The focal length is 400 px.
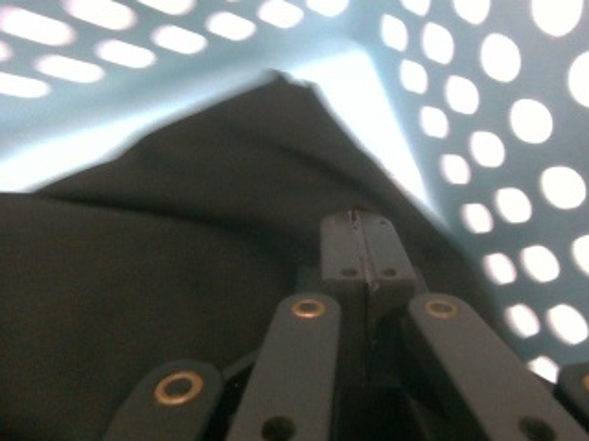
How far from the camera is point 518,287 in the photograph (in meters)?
0.103

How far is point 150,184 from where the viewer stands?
0.355ft

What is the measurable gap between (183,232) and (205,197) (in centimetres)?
1.1

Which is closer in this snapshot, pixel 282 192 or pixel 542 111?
pixel 542 111

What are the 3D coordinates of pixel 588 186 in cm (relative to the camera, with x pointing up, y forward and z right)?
(0.7, 7.4, 5.7)

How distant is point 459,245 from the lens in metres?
0.104

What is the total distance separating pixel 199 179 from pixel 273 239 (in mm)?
26

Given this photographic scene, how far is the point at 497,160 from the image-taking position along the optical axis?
95mm

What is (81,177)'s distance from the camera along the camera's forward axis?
0.351 feet

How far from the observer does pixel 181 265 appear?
10.7 centimetres

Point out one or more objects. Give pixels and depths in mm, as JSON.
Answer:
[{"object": "dark cloth", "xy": [151, 258], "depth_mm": 106}]

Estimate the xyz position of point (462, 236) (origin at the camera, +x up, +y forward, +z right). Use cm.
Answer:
(-0.4, 10.0, 4.3)

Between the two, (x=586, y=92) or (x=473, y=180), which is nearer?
(x=586, y=92)

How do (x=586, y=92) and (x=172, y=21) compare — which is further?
(x=172, y=21)

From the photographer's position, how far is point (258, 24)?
0.115 metres

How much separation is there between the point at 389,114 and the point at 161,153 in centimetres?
7.4

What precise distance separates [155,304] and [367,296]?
2.20 inches

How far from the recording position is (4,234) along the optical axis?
0.329 feet
